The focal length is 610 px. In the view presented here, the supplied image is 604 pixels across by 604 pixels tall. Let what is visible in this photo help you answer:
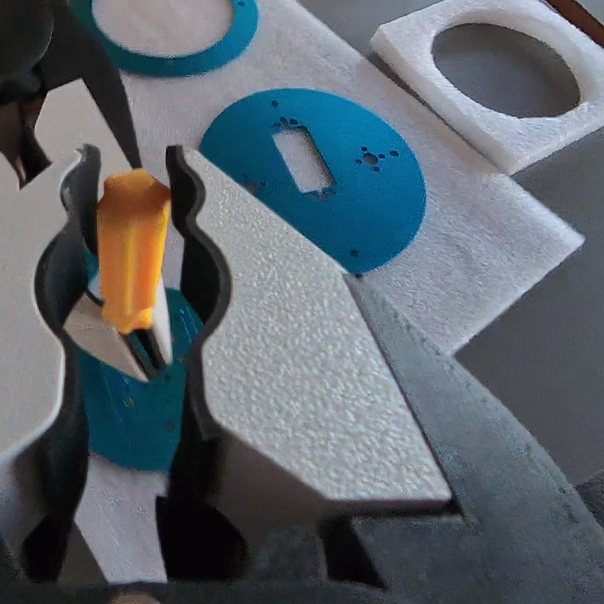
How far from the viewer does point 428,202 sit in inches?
13.48

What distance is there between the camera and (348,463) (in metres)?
0.075

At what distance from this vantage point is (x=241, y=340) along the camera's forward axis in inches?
3.38

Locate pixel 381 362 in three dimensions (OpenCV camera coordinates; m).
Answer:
(0.009, 0.007, 0.087)

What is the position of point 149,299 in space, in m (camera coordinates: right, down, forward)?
(-0.044, -0.001, 0.170)

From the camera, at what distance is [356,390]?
0.083 metres

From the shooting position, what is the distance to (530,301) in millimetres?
337

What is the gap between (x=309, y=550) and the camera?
2.58 inches

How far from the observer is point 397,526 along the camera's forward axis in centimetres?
7.1

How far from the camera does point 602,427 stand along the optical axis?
318 mm

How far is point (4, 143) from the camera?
0.648ft
